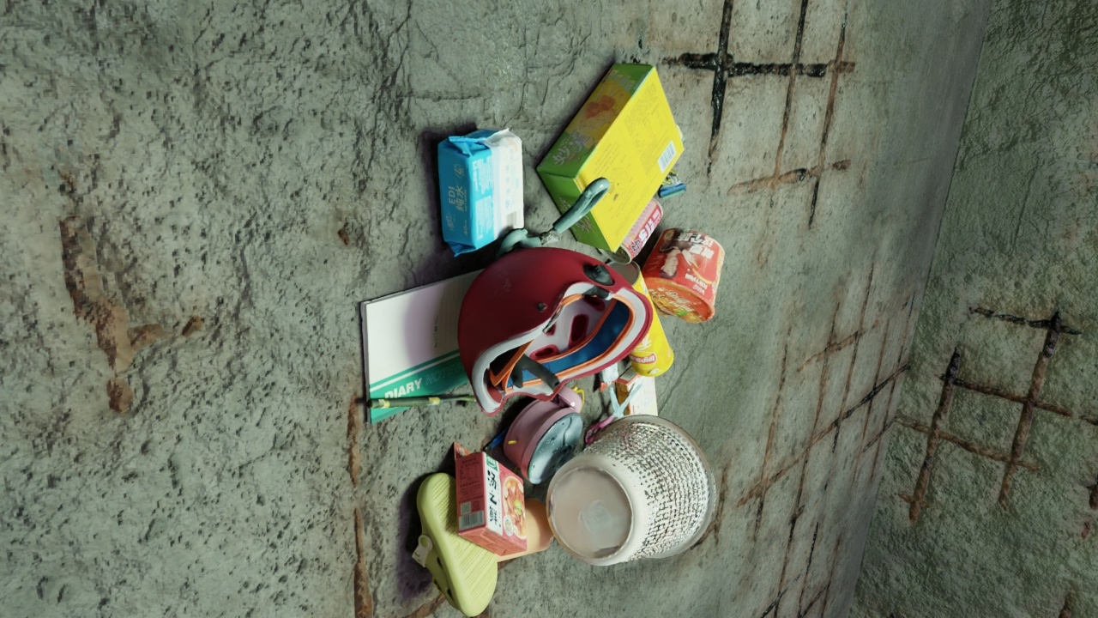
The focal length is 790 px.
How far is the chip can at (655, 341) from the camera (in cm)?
123.7
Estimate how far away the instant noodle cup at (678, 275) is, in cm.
125.3
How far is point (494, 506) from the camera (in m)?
1.012
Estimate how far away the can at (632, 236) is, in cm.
115.4
